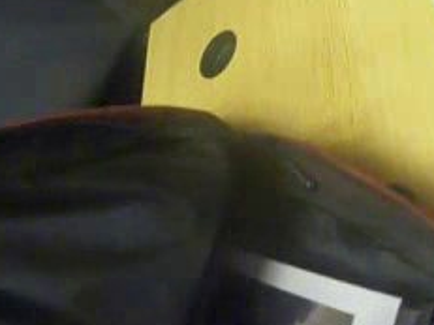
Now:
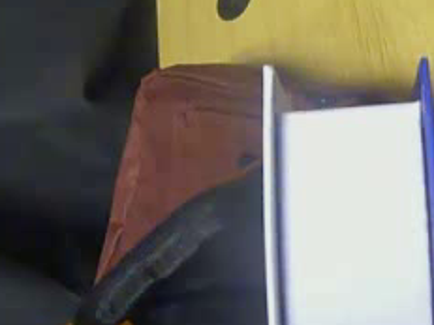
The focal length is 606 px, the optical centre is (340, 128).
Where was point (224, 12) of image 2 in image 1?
[206, 70]
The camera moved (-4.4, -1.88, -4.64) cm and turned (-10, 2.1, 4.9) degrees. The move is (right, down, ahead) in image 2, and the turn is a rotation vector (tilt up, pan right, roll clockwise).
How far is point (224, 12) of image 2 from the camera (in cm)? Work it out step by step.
In image 1: (206, 70)
Lens distortion: too large to triangulate
Depth by eye ≈ 61.7 cm
